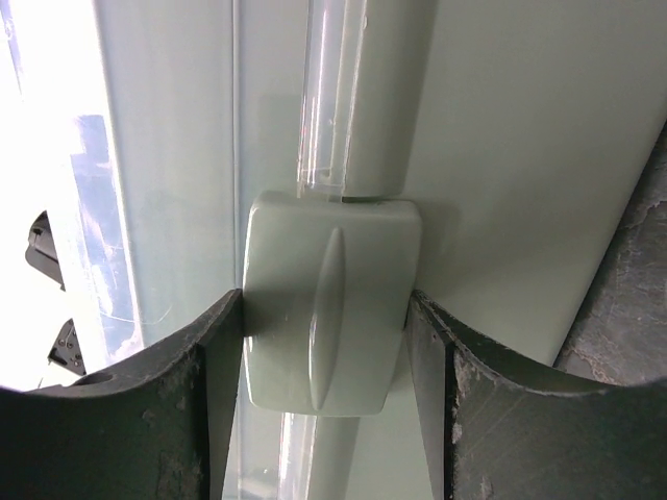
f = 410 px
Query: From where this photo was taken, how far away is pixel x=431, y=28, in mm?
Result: 119 mm
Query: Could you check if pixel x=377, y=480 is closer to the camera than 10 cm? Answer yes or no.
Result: No
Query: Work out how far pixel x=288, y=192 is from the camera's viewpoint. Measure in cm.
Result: 14.9 cm
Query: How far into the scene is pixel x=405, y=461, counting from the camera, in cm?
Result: 19.9 cm
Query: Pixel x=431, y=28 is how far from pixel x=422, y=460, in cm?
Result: 18.6 cm
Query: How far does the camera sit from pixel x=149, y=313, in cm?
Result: 18.2 cm
